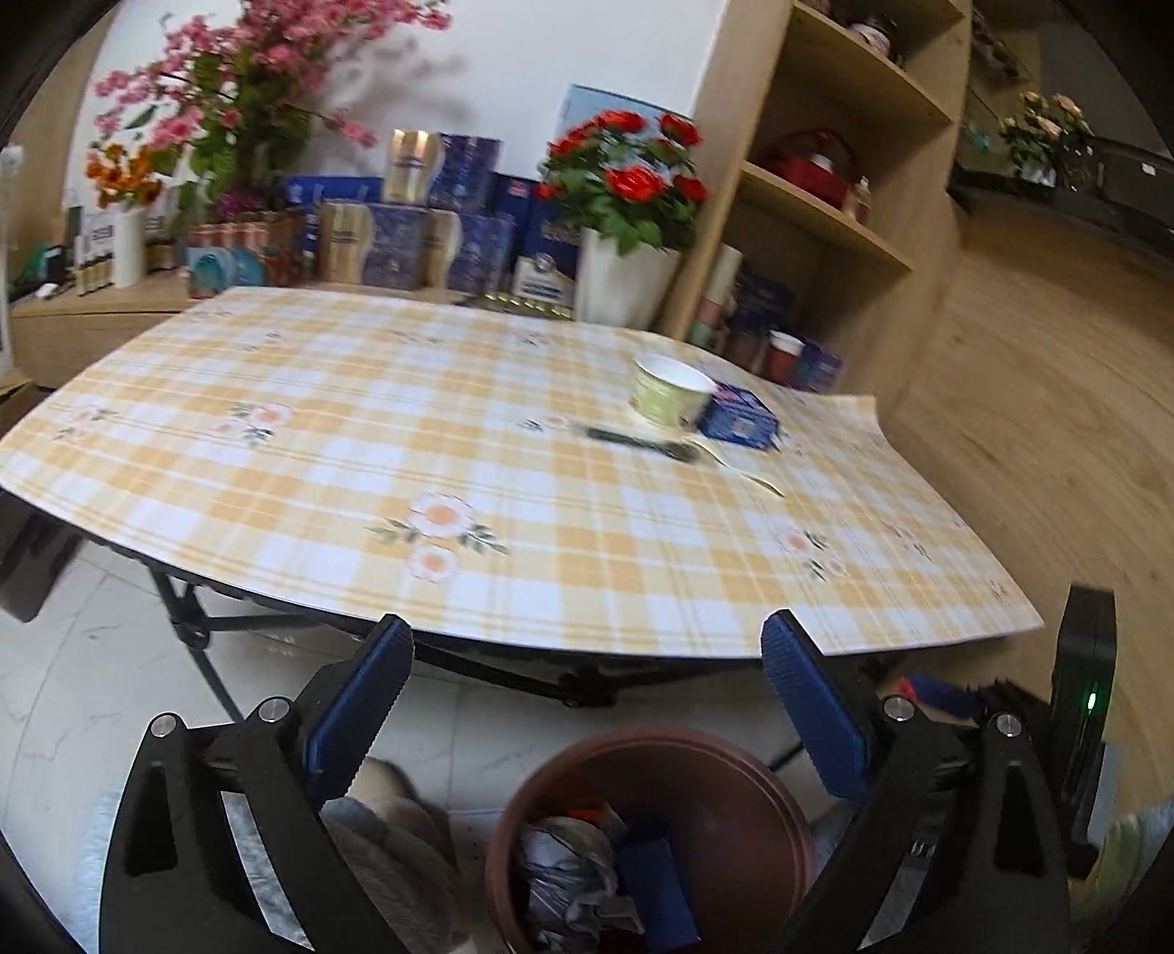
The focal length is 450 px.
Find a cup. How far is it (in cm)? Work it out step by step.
Location: (670, 392)
Edges: (634, 375), (702, 409)
Apparent size = sqrt((702 - 634)^2 + (409 - 375)^2) = 76 px
Physical size ≈ 7.4 cm
Depth = focal length * physical size / apparent size = 450 * 7.4 / 76 = 43.8 cm
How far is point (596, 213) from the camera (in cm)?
57.6
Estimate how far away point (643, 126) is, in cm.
49.7
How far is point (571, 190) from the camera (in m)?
0.550
